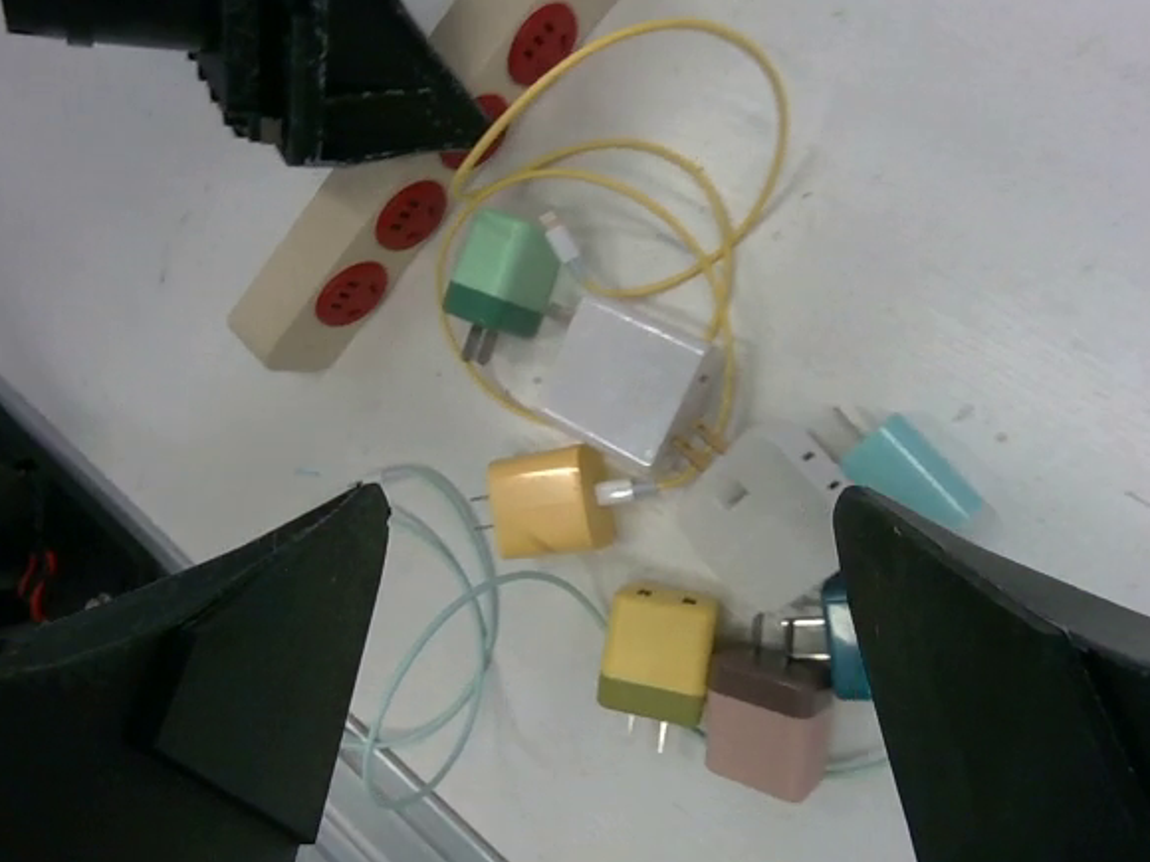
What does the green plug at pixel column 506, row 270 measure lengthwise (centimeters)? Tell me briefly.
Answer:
Around 6.1 centimetres long.
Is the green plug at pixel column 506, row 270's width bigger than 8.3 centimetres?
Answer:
No
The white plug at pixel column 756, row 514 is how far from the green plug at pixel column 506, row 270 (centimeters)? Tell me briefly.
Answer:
It's about 13.2 centimetres.
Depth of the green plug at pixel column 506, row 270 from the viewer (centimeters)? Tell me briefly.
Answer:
About 30.2 centimetres.
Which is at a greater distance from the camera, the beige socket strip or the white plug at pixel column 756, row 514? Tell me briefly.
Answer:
The beige socket strip is deeper.
